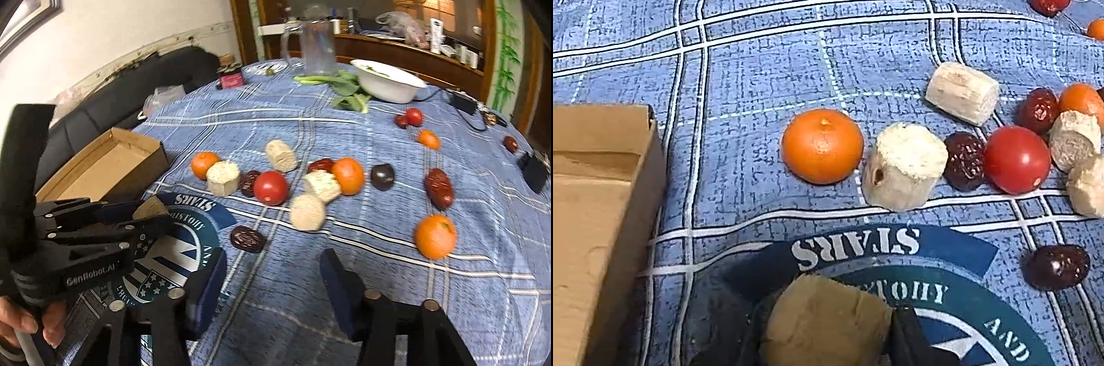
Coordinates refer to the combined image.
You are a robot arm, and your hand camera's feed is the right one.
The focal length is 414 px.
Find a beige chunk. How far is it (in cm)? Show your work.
Position in the image: (823, 335)
Endpoints: (766, 319), (883, 354)
Span in pixels = √((883 - 766)² + (354 - 319)²) = 122 px
Physical span ≈ 3.4 cm
Depth = focal length · physical span / span in pixels = 414 · 3.4 / 122 = 11.5 cm
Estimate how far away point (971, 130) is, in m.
0.200
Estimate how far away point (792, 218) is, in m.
0.162
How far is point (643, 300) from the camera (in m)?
0.139
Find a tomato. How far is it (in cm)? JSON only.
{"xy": [1018, 159], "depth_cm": 15.8}
